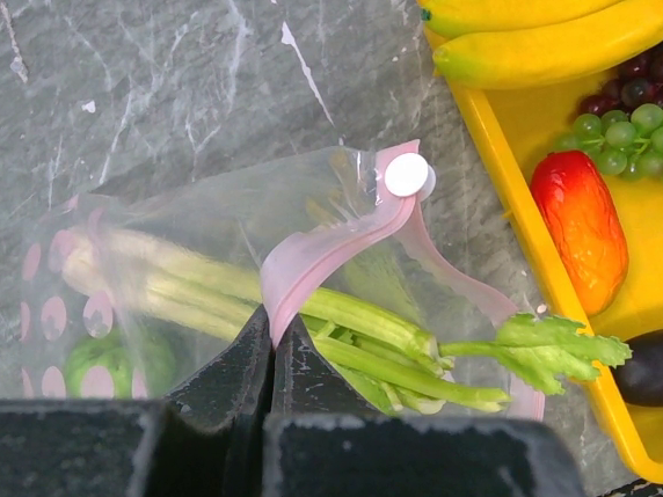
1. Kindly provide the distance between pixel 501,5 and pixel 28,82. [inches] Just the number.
15.0
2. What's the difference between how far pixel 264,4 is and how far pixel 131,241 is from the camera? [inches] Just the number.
2.7
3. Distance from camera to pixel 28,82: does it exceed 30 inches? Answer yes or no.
no
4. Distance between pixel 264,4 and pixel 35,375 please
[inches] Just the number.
14.1
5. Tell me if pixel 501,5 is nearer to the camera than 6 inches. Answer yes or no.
no
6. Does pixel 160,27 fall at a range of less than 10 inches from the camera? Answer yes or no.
no
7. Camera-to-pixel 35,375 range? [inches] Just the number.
14.9
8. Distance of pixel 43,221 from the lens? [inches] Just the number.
15.7
